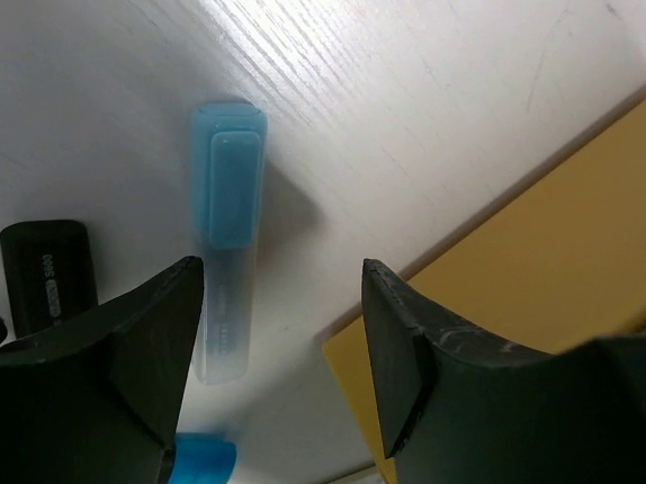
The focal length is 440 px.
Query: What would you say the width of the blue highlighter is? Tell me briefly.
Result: The width of the blue highlighter is 2.0 cm.
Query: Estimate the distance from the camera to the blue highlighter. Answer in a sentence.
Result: Measured from the camera, the blue highlighter is 12.8 cm away.
